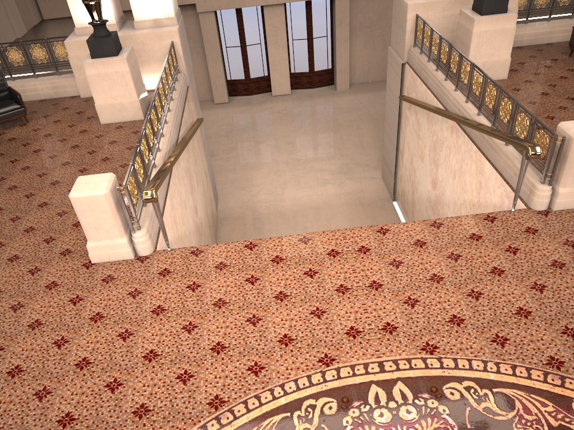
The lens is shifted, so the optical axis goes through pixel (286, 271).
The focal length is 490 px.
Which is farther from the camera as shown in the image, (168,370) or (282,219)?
(282,219)

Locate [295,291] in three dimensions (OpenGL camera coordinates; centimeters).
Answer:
(8, -19, -457)

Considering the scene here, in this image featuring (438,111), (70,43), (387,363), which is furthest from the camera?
(70,43)

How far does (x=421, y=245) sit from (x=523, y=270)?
950 millimetres

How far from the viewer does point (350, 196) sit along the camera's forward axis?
11247mm

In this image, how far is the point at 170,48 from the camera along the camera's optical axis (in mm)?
8149

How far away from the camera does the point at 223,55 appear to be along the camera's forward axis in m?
15.6

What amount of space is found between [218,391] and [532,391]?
2.31m

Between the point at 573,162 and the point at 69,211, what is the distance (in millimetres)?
5584

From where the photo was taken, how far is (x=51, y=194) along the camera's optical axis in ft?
20.9

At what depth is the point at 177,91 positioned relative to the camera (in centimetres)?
811

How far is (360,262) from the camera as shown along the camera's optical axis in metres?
4.82

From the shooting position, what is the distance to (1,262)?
17.4ft

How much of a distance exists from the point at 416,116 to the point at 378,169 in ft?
11.0

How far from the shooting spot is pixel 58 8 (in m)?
13.9

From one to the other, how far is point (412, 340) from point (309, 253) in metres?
1.47

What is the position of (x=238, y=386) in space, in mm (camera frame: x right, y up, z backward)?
(-374, -889, -3814)

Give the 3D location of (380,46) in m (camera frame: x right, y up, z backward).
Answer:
(3.01, 7.24, -15.84)

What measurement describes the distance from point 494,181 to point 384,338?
3.05 metres

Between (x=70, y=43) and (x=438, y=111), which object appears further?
(x=70, y=43)

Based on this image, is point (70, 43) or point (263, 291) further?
point (70, 43)

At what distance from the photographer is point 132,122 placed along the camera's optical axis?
7935 mm

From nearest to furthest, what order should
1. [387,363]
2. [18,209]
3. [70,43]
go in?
[387,363]
[18,209]
[70,43]
